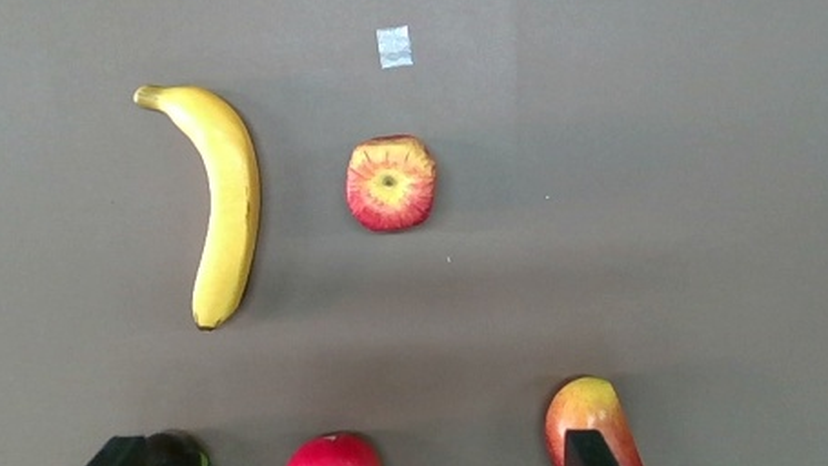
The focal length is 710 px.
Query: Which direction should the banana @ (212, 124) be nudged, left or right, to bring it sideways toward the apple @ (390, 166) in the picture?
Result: right
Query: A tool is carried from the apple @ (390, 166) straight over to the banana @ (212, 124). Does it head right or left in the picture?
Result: left
